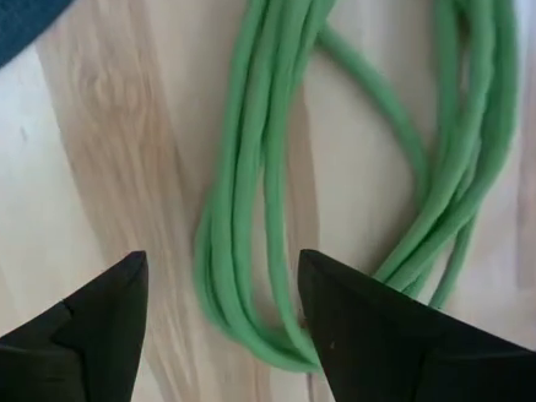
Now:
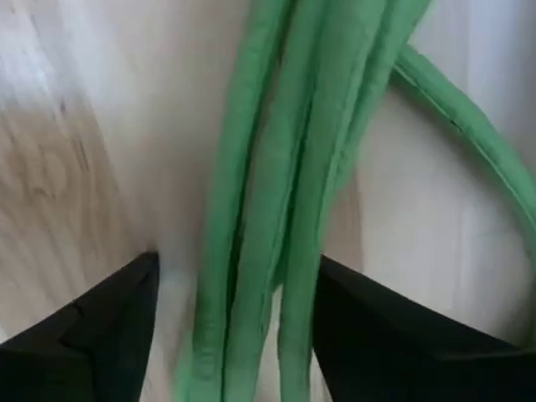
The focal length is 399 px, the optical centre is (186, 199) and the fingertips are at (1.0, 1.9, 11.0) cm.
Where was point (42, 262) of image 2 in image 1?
[117, 158]
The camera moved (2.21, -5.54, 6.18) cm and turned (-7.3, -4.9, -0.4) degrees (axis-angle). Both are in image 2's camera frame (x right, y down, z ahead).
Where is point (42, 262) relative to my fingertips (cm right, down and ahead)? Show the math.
Same point in image 1: (117, 158)
Lens distortion: small
Corrected for the turn = (117, 158) rotated by (7.3, 4.9, 0.4) degrees = (151, 106)
Shift in y = 106 - 262 = -156 px
Pixels from centre = 106 - 199 = -93 px
Depth = (focal length × move down - pixels from centre × move ahead) / shift = (399 × (-5.54) - (-93) × 6.18) / (-156) = (-2210.46 - (-574.74)) / (-156) = -1635.72 / (-156) = 10.5 cm
Right of the camera = (x - centre x) × depth / focal length = (42 - 186) × 10.5 / 399 = -3.8 cm
Down from the camera = (y - centre y) × depth / focal length = (262 - 199) × 10.5 / 399 = 1.7 cm
Offset = (right, down, depth) - fingertips = (-3.8, 1.7, 10.5) - (1.0, 1.9, 11.0) = (-4.8, -0.2, -0.5) cm
Is that point where the fingertips would close? maybe
